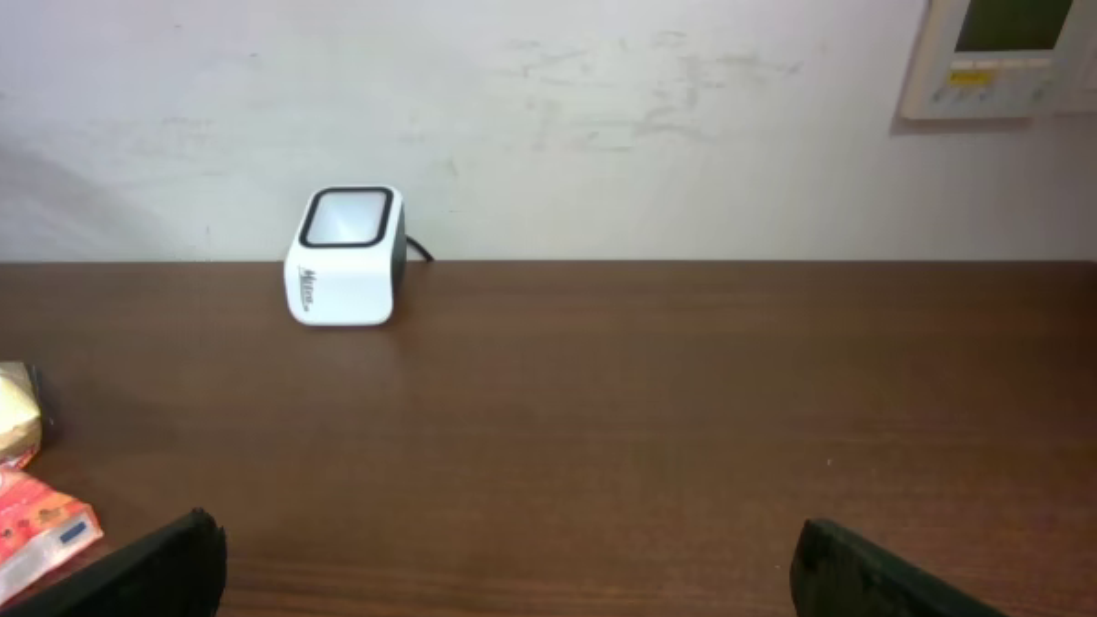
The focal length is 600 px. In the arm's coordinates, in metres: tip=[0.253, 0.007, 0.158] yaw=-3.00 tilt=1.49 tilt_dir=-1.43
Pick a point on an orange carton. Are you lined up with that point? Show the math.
Orange carton: pixel (8, 528)
Spot straight below the gripper: below the picture
Error right in the picture: about -0.246 m
Error up in the picture: about 0.135 m
Picture right, in the arm's axes = (cos(yaw), sin(yaw)) = (cos(-3.00), sin(-3.00)) = (-0.990, -0.141)
Picture up, in the arm's axes = (-sin(yaw), cos(yaw)) = (0.141, -0.990)
Move = error right * picture right + error up * picture up = -0.246 * (-0.990, -0.141) + 0.135 * (0.141, -0.990) = (0.263, -0.099) m
Target = tip + move = (0.253, 0.007) + (0.263, -0.099) = (0.516, -0.092) m
Distance to move = sqrt(0.263^2 + (-0.099)^2) = 0.281 m
Lined up (within 0.02 m)? 0.281 >= 0.02, so no
